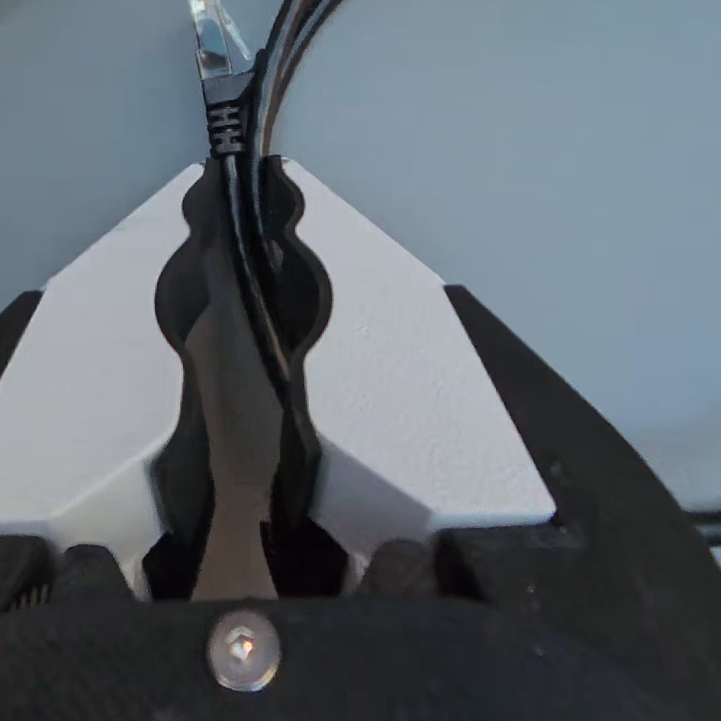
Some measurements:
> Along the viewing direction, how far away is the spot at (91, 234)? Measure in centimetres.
15
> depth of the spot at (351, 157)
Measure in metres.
0.15
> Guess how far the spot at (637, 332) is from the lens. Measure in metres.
0.15
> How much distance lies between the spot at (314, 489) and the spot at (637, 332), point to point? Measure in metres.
0.10
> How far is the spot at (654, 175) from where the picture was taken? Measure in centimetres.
14
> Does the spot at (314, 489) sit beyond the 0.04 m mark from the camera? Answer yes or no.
yes
